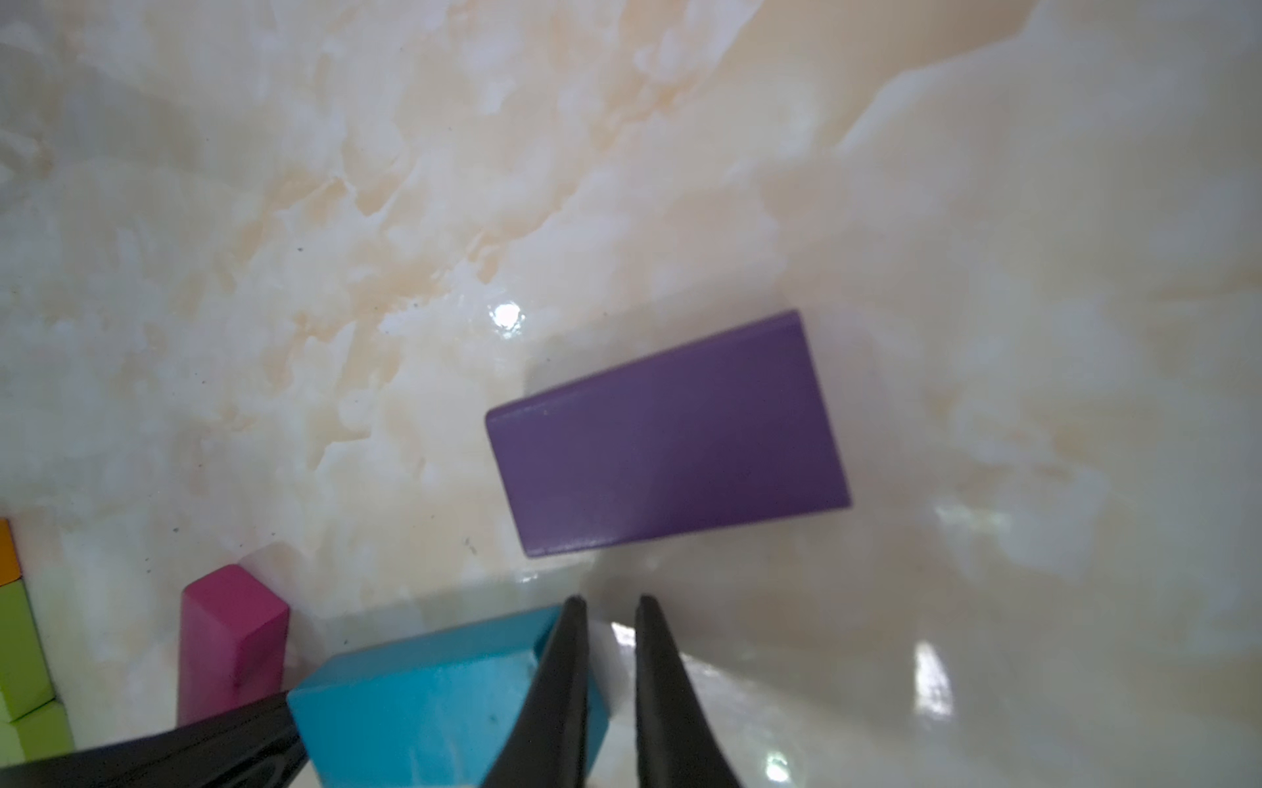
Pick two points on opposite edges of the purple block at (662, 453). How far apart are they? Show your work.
Real size ≈ 6.0 cm
Edges: (507, 497), (825, 407)
Size in the image = √((825 − 507)² + (497 − 407)²) = 330 px
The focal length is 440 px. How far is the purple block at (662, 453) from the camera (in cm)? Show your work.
Depth = focal length × real size / size in the image = 440 × 6.0 / 330 = 8.0 cm
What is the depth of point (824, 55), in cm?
7.2
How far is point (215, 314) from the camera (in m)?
0.135
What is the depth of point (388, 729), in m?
0.107
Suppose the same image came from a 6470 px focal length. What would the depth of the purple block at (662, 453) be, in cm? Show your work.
Depth = focal length × real size / size in the image = 6470 × 6.0 / 330 = 117.6 cm
